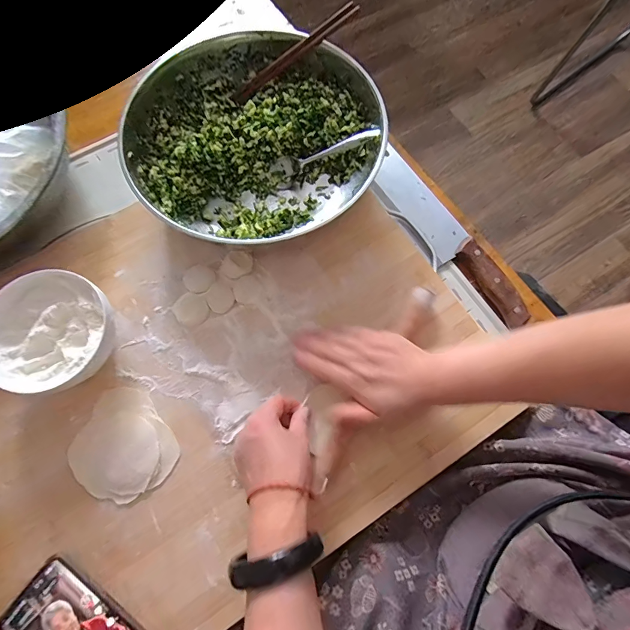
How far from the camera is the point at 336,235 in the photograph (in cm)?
47.8

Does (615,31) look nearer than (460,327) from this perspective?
No

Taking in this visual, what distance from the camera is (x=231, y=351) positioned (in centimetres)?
43.0

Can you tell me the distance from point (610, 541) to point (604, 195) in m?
1.251

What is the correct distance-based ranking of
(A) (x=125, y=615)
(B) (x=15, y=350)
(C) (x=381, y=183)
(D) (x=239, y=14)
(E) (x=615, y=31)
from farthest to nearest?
(E) (x=615, y=31)
(D) (x=239, y=14)
(C) (x=381, y=183)
(B) (x=15, y=350)
(A) (x=125, y=615)

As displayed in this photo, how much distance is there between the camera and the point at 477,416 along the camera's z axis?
40.9 cm

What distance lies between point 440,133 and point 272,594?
1305mm

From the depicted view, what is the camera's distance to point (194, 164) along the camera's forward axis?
46.7 centimetres

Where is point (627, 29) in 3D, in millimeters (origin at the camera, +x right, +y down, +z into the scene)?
(1063, -973, 1254)

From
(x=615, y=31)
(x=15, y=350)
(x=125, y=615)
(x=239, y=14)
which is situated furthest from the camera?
(x=615, y=31)

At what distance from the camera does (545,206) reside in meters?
1.167

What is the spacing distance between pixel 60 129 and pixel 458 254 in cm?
50.7

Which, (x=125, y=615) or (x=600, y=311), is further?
(x=125, y=615)

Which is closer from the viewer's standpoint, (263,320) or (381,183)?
(263,320)

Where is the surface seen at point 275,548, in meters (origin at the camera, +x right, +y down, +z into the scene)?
(-0.030, 0.174, 0.275)

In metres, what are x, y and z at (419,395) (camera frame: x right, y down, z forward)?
(0.098, 0.075, 0.346)

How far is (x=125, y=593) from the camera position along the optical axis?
0.359 meters

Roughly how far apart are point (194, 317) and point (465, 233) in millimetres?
366

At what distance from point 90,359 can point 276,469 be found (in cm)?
22.3

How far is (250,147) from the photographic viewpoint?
480 mm

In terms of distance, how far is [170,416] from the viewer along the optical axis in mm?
407

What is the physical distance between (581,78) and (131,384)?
5.566ft

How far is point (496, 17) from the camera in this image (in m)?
1.360
